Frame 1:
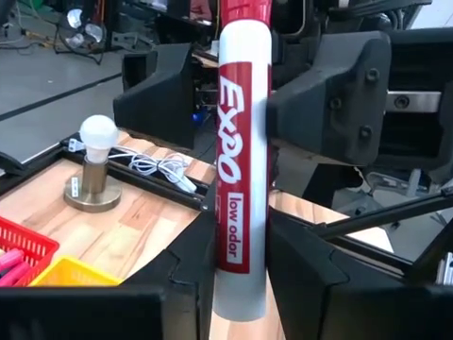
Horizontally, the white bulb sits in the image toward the left.
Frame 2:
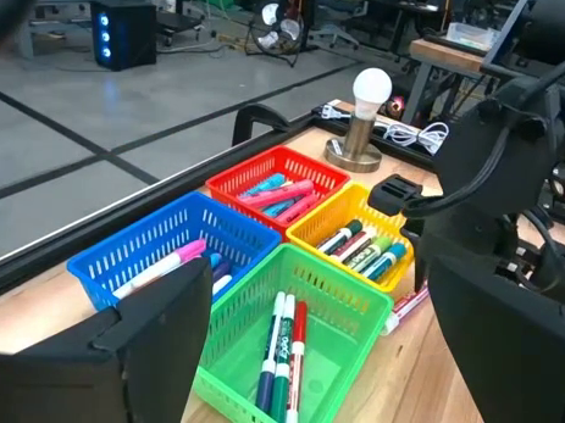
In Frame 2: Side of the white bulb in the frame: right.
